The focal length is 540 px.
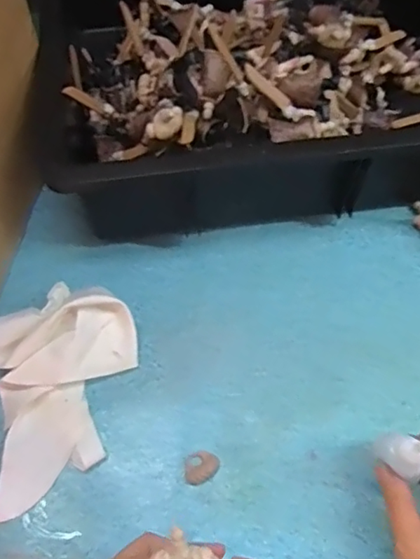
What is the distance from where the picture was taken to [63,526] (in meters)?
0.35

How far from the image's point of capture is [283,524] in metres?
0.35

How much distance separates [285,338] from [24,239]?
233 millimetres

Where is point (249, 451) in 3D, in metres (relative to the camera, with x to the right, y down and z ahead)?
(0.028, 0.121, 0.372)

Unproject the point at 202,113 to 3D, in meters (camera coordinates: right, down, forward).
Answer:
(-0.005, -0.126, 0.421)

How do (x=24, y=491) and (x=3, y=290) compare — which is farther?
(x=3, y=290)

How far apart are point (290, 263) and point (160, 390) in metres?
0.15

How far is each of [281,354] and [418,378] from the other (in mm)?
105

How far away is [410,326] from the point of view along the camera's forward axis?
1.381 feet

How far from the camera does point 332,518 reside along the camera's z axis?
35.1cm

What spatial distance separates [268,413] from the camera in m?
0.38

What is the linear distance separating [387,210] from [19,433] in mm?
346

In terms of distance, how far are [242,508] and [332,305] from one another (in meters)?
0.17

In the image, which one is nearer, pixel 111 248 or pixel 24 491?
pixel 24 491

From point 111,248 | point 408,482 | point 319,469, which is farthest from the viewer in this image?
point 111,248

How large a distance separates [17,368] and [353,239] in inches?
11.30

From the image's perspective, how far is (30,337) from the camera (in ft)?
1.26

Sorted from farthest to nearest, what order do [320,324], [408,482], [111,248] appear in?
[111,248] > [320,324] > [408,482]

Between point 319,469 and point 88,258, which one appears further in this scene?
point 88,258

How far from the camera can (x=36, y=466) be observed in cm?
36.2

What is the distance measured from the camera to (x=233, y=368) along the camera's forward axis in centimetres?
40.3

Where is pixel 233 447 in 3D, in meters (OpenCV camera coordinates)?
(0.017, 0.119, 0.373)

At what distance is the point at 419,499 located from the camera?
0.36 meters
